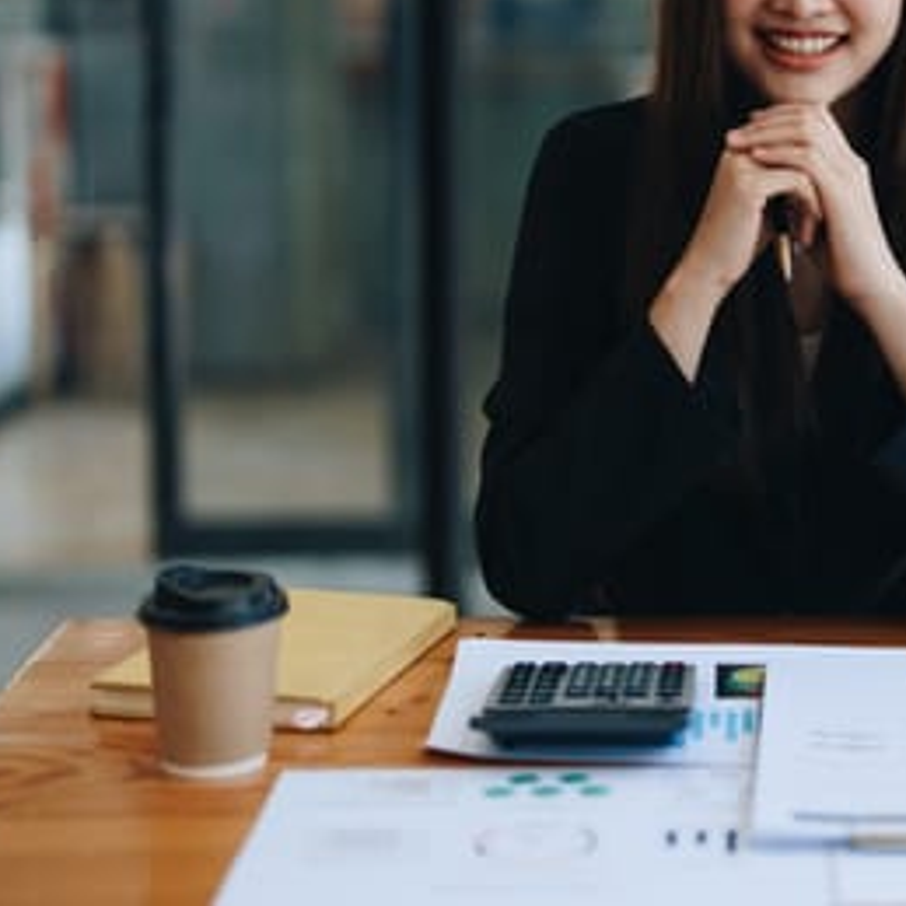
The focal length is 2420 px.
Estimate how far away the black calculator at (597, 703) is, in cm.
139.3
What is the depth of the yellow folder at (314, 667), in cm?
151.4
